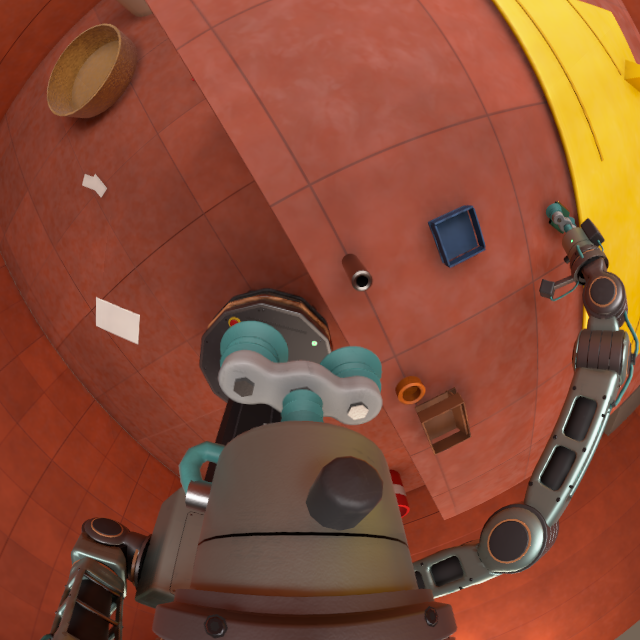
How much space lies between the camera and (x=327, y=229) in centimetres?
36.0

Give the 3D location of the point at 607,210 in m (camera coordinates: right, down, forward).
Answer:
(0.594, -0.226, 0.319)

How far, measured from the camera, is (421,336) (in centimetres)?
43.9

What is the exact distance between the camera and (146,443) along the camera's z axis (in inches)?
65.46

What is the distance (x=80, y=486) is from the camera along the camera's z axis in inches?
40.40

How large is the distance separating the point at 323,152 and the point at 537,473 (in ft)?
1.60

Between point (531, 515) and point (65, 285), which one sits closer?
point (531, 515)

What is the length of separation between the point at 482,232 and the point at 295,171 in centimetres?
29.2

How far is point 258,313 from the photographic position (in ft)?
3.21

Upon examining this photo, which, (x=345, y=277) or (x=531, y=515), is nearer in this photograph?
(x=531, y=515)

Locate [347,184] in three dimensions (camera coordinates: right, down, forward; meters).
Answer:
(0.036, -0.178, 0.335)

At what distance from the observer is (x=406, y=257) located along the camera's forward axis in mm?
381

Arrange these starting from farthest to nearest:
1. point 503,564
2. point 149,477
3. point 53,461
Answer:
point 149,477 → point 53,461 → point 503,564

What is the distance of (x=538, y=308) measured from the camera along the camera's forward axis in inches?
16.85

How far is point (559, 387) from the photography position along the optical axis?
53.6 centimetres

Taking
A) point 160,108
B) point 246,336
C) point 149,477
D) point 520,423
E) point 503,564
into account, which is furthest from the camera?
point 149,477

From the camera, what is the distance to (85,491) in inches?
40.91

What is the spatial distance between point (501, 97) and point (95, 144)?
1550mm

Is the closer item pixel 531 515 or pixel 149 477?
pixel 531 515

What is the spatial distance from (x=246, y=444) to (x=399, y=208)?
0.36 metres

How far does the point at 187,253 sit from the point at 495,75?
122.3cm

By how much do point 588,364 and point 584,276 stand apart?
137mm

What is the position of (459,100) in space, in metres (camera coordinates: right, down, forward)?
(0.201, -0.316, 0.277)
